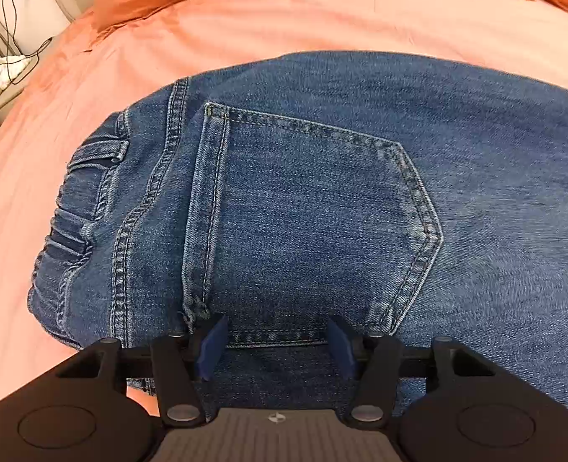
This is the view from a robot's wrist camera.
Q: What's the additional depth of the point at 222,55 compared with the point at 376,412 (centimeters)? Return JSON.
A: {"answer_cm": 23.6}
Q: farther from camera: the point at 440,163 or the point at 174,76? Return JSON.
A: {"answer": "point at 174,76"}
Q: please estimate depth for the point at 243,45
In centimeters, please. Return JSON.
A: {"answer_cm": 29.5}
Q: At what distance from the camera does the point at 460,40 appear (centimeters)? Return JSON.
A: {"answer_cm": 24.1}
Q: Estimate the true distance between the point at 174,76 and the point at 440,163. In centimeters, please. Return JSON.
A: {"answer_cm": 28.2}
Q: I want to know how far the point at 60,176 is from the camera. In centimeters, please. Return JSON.
A: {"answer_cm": 26.7}
Q: What's the straight distance from the point at 376,412 over to the point at 60,176 (centimeters)? Return JSON.
A: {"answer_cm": 34.9}
Q: Can you measure the point at 243,45 to the point at 460,40 (centimeters)? Return JSON.
A: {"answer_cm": 23.6}
